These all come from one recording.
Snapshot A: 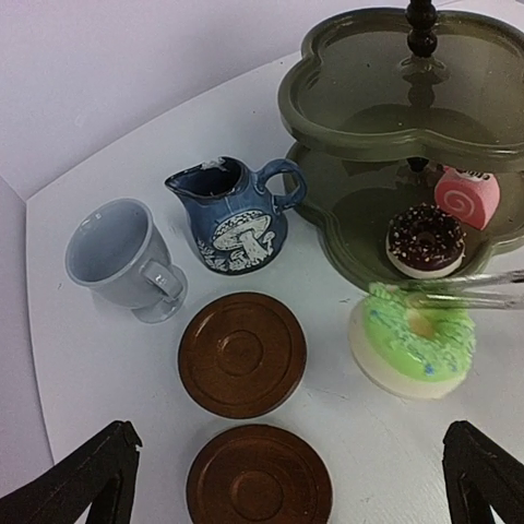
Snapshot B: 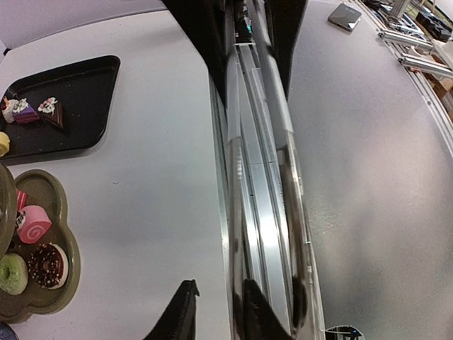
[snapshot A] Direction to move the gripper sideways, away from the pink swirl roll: left.
